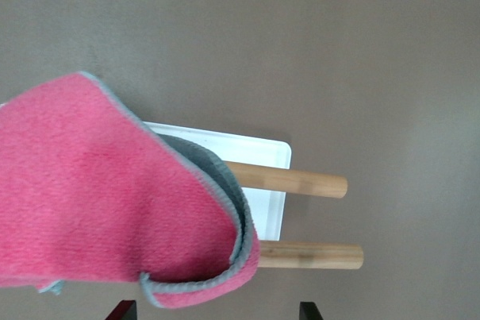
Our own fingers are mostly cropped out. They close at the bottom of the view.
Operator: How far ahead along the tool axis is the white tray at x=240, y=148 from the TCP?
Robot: 12.6 centimeters
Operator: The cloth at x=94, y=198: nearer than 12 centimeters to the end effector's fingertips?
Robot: yes
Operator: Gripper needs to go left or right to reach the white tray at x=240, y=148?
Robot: right
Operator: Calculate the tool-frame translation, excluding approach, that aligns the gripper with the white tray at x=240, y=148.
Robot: right by 1.2 centimeters / up by 9.3 centimeters
